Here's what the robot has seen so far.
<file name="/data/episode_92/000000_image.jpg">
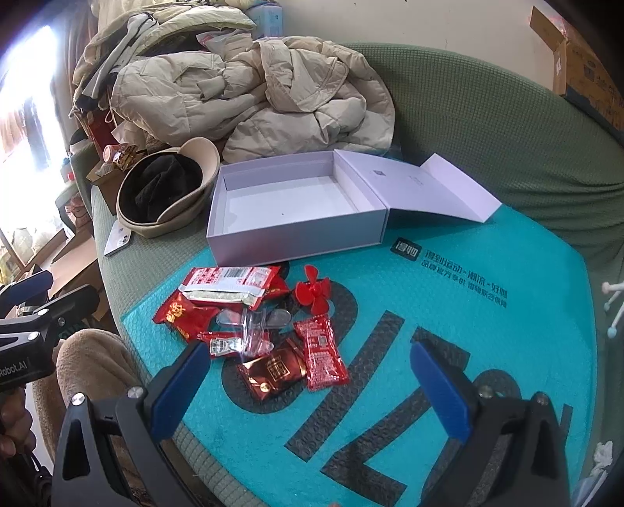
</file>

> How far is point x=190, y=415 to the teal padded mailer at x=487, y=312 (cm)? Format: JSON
{"estimate_cm": 34.7}
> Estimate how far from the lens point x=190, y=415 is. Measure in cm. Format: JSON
{"estimate_cm": 17.8}
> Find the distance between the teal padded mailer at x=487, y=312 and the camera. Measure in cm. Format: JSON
{"estimate_cm": 23.1}
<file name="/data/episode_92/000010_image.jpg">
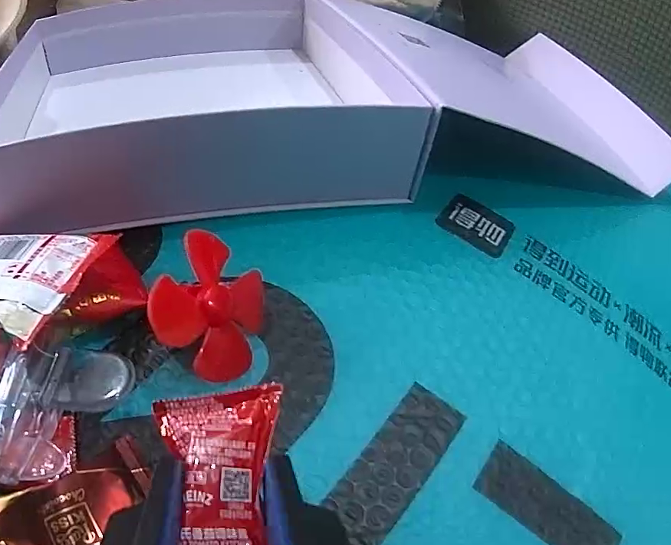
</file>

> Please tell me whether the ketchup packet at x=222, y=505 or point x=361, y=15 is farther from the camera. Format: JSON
{"estimate": "point x=361, y=15"}
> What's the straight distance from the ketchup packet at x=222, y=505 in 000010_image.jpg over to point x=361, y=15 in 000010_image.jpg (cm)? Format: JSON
{"estimate_cm": 32.9}
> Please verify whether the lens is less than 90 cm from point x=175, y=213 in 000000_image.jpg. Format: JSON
{"estimate": true}
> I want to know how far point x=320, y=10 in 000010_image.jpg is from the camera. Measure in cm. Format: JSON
{"estimate_cm": 32.8}
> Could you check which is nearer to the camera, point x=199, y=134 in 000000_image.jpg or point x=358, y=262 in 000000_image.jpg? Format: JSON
{"estimate": "point x=358, y=262 in 000000_image.jpg"}
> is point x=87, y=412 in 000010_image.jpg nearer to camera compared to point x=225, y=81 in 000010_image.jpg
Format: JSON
{"estimate": true}
